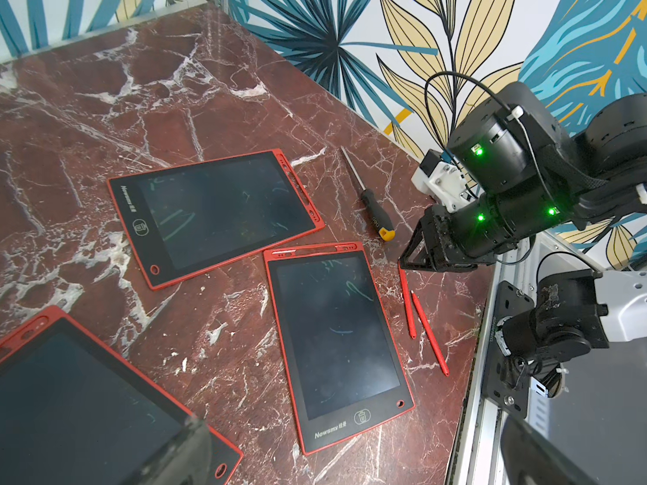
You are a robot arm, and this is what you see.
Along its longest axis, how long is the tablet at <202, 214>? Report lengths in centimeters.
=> 22.5 centimetres
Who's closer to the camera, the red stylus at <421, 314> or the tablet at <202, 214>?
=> the tablet
